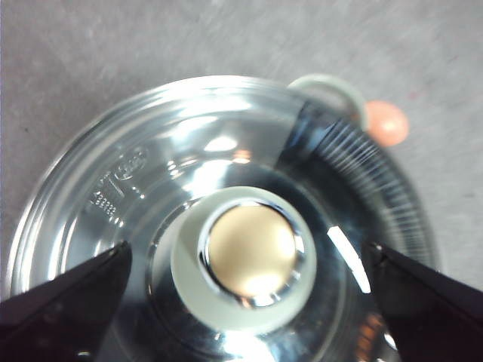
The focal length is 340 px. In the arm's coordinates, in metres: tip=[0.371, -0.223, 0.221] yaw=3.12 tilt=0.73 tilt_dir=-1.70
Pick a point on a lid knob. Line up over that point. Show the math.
Lid knob: pixel (245, 257)
Going straight down, the gripper lands at: (244, 256)
Error right in the picture ≈ 0.001 m
Error up in the picture ≈ 0.000 m
Picture right, in the arm's axes = (cos(yaw), sin(yaw)) = (cos(3.12), sin(3.12)) = (-1.000, 0.022)
Picture up, in the arm's axes = (-sin(yaw), cos(yaw)) = (-0.022, -1.000)
Move = error right × picture right + error up × picture up = 0.001 × (-1.000, 0.022) + 0.000 × (-0.022, -1.000) = (-0.001, 0.000) m
New position = tip + move = (0.371, -0.223) + (-0.001, 0.000) = (0.370, -0.223) m
Distance to move = √((-0.001)² + 0.000²) = 0.001 m
Lined up to begin with (within 0.02 m)? 0.001 < 0.02, so yes
